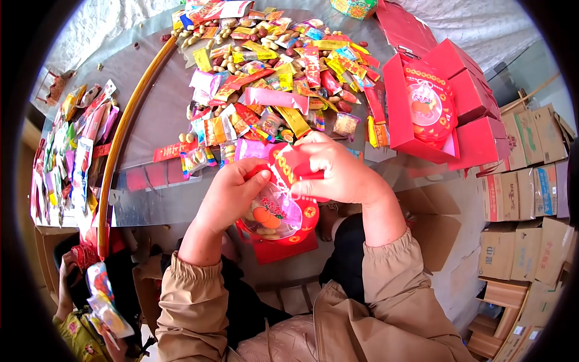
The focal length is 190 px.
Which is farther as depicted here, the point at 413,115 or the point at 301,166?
the point at 413,115

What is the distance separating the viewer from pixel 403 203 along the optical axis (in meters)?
0.915

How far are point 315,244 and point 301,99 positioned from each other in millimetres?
401

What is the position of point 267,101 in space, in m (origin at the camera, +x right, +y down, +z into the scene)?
(-0.057, -0.145, 0.299)

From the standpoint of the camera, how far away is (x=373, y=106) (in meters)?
0.397

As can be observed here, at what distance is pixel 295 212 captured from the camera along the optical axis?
29.7 cm

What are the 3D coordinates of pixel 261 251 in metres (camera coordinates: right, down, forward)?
(-0.109, 0.188, 0.491)

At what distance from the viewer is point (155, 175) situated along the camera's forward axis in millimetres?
497

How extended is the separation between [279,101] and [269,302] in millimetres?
854

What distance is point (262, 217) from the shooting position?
295mm

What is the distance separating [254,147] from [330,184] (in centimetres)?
15.5

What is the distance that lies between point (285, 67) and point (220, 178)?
27.5cm

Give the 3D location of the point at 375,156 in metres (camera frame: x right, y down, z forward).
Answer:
(0.387, -0.140, 0.900)

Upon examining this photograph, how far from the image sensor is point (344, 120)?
356 millimetres

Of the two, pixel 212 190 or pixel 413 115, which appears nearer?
pixel 212 190

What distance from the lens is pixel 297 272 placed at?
799 millimetres

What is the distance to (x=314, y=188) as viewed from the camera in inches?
9.79

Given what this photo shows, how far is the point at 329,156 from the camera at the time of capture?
0.237 meters

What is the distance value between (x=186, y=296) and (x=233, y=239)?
22.75 inches

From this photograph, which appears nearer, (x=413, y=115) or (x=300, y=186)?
(x=300, y=186)

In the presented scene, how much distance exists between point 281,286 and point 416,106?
883 millimetres
